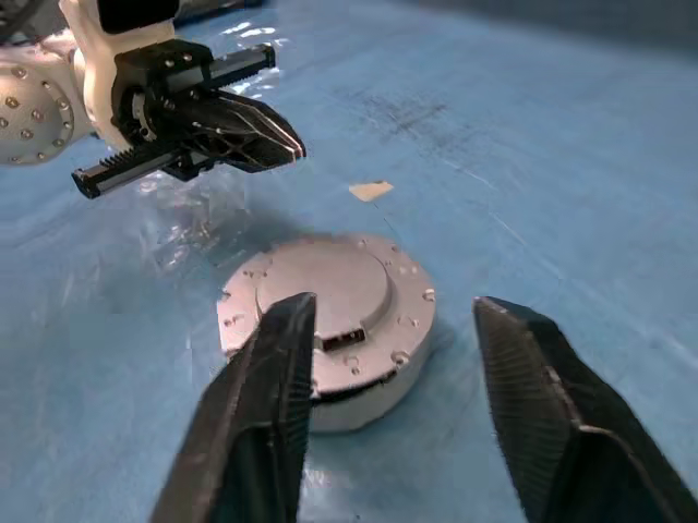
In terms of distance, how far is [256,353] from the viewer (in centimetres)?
7.4

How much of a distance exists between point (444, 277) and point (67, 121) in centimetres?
23.0

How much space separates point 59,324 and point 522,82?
418 millimetres

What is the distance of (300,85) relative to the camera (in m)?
0.476

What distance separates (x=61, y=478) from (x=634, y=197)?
0.344 m

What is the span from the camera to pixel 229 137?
0.640 feet

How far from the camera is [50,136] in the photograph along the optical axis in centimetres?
24.0

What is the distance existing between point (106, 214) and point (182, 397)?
21.8cm

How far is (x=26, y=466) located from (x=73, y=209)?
0.241 meters

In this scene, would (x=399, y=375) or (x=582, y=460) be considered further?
(x=399, y=375)

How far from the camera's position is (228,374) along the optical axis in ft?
0.235

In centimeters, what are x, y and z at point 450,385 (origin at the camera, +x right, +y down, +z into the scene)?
(4.8, 5.5, 19.3)

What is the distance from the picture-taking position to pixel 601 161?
0.935ft

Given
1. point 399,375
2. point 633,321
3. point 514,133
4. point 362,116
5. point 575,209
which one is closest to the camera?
point 399,375

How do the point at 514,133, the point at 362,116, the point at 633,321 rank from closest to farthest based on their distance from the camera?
the point at 633,321 → the point at 514,133 → the point at 362,116

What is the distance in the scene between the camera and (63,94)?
0.764ft

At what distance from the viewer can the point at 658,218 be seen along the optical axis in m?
0.240

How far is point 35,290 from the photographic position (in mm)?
311

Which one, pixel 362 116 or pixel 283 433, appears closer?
pixel 283 433

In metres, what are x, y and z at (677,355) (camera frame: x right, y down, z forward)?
(0.144, 0.040, 0.184)

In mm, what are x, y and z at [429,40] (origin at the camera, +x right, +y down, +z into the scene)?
(97, -257, 491)

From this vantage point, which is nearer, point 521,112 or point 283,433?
point 283,433

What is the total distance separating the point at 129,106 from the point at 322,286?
13.6 centimetres
